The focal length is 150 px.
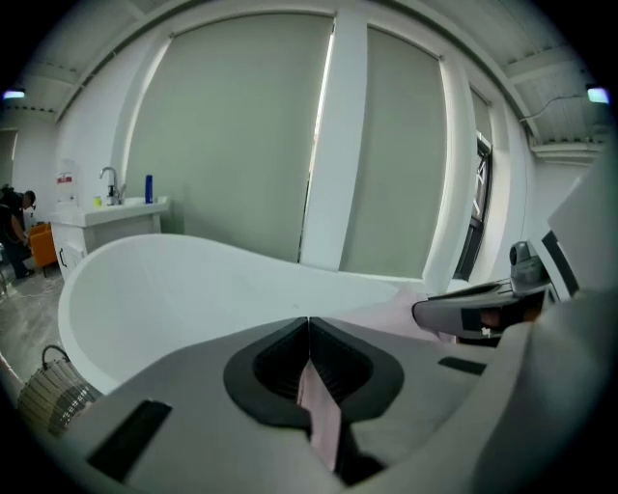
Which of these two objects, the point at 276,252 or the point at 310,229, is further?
the point at 276,252

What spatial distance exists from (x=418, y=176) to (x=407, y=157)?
0.508 ft

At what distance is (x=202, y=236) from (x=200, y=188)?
0.315m

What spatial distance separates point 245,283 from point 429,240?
1331 millimetres

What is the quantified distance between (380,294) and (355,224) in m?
0.463

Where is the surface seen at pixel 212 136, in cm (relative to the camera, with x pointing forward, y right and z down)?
(67.7, -58.1, -68.3)

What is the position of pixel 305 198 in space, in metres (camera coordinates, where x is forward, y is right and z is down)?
(0.819, -0.009, -0.282)

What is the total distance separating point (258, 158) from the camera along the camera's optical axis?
74.3 cm

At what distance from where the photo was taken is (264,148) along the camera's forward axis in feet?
2.385

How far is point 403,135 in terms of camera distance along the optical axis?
2.395 ft

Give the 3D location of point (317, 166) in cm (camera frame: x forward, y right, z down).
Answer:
(66.0, 4.9, -39.5)

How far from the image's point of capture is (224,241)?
87.1 cm

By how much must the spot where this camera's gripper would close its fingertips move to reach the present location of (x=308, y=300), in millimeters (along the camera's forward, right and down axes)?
(640, -1, 234)

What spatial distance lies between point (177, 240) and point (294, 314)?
0.703 m

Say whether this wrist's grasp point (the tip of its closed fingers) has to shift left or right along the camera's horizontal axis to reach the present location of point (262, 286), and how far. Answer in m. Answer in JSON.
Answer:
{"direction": "left", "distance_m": 0.236}

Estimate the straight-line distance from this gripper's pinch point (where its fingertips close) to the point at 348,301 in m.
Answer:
0.746

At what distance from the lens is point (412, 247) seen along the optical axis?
97.3 cm

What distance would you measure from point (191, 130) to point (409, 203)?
5.100 feet

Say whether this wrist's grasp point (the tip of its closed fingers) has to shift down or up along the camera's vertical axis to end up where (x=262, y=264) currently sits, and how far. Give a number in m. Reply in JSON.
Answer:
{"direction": "down", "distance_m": 0.039}

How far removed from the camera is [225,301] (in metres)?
0.638

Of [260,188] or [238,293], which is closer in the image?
[238,293]

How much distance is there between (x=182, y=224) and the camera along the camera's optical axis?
819 millimetres

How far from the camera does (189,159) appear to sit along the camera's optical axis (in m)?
0.704

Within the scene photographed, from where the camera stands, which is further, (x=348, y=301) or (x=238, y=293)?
(x=348, y=301)

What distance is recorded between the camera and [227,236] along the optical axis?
0.863m
